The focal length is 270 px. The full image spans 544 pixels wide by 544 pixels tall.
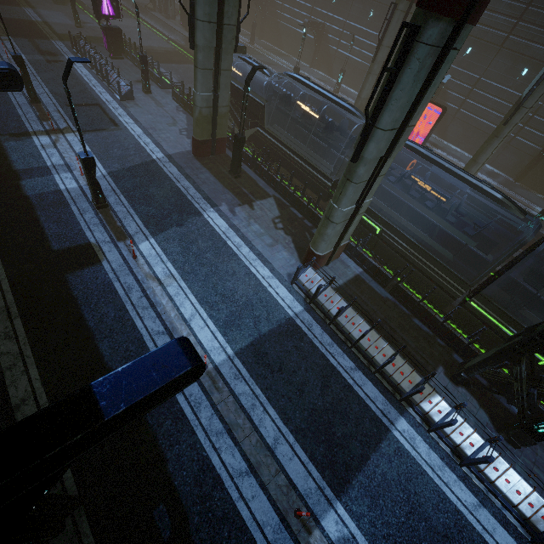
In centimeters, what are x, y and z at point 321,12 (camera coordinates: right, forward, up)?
(648, 3544, 3383)

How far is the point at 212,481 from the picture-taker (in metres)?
7.18

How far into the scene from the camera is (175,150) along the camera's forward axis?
56.4 feet

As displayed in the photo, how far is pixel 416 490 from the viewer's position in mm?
8078

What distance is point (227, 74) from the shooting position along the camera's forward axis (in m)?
14.6

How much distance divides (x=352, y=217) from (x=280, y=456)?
876 cm

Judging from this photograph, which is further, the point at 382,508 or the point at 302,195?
the point at 302,195

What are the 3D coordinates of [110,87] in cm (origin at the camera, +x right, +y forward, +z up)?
(-1236, 2077, 1411)

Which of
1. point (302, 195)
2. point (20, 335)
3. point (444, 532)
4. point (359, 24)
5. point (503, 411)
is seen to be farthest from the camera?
point (359, 24)

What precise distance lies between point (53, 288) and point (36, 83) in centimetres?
1843

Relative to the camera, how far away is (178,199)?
14195mm

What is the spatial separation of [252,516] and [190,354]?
564 cm

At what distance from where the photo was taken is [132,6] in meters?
42.0

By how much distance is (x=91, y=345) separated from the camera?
8.69 metres

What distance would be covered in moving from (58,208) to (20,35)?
2455 centimetres

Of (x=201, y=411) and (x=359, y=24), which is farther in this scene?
(x=359, y=24)

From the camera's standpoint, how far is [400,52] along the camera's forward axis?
265 inches

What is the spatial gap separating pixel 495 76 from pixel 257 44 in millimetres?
32090

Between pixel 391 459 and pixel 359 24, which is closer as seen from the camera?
pixel 391 459

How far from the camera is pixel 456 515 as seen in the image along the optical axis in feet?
25.9

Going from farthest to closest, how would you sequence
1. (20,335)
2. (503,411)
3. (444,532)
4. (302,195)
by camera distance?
(302,195), (503,411), (20,335), (444,532)

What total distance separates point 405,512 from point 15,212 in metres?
17.6

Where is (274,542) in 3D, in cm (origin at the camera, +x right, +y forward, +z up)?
(7, 670, -666)
